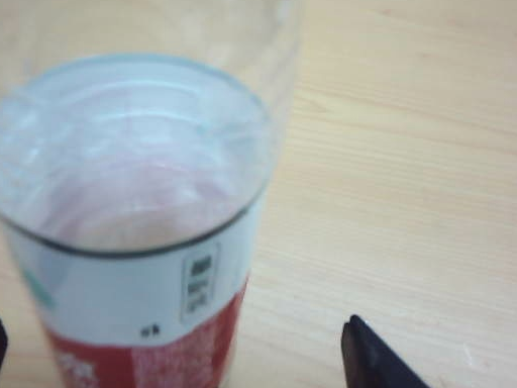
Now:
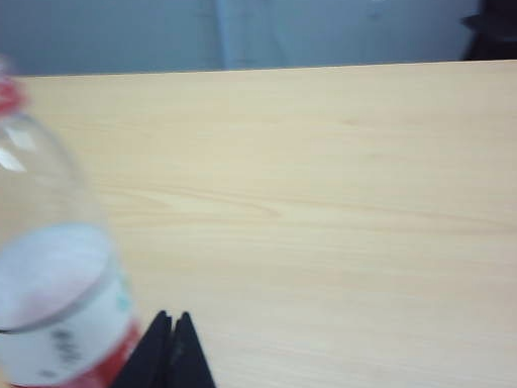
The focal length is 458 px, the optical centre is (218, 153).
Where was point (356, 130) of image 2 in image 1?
[393, 23]
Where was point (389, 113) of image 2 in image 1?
[426, 10]
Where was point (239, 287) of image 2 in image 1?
[290, 192]
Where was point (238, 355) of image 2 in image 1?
[307, 278]
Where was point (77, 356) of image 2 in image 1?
[203, 299]
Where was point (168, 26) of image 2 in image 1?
out of view
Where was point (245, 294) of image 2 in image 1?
[300, 202]
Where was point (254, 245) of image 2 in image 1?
[299, 141]
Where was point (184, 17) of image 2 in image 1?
out of view
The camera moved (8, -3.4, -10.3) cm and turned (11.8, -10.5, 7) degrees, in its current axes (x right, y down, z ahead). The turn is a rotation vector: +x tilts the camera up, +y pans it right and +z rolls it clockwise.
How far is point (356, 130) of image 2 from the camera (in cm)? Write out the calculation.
Same point in image 1: (393, 23)
Lens distortion: small
With the camera's turn undone = (393, 23) rotated by (-11.8, 10.5, -7) degrees = (475, 87)
Disparity in x = 475 - 356 = 119 px
Pixels from centre = 475 - 218 = 257 px
Depth = (focal length * move right - pixels from centre * move ahead) / disparity = (458 * 8 - 257 * (-10.3)) / 119 = (3664 - (-2647.1)) / 119 = 6311.1 / 119 = 53.0 cm
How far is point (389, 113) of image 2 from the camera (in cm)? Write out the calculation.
Same point in image 1: (426, 10)
Lens distortion: small
With the camera's turn undone = (426, 10) rotated by (-11.8, 10.5, -7) degrees = (509, 69)
Disparity in x = 509 - 389 = 120 px
Pixels from centre = 509 - 218 = 291 px
Depth = (focal length * move right - pixels from centre * move ahead) / disparity = (458 * 8 - 291 * (-10.3)) / 120 = (3664 - (-2997.3)) / 120 = 6661.3 / 120 = 55.5 cm
